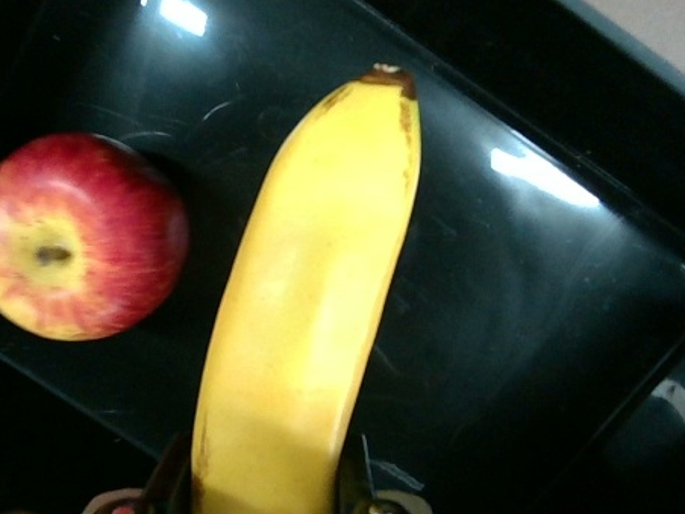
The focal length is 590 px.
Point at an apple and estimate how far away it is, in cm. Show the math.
Pixel: (76, 235)
Edge pixels: (7, 317), (141, 161)
Size in pixels = √((141 - 7)² + (317 - 161)²) = 206 px
True size ≈ 7.0 cm
Depth = focal length · true size / size in pixels = 590 · 7.0 / 206 = 20.0 cm
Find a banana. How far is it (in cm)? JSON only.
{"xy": [296, 351], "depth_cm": 13.0}
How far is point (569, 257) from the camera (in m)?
0.245
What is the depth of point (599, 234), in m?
0.242
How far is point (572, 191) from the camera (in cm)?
23.9
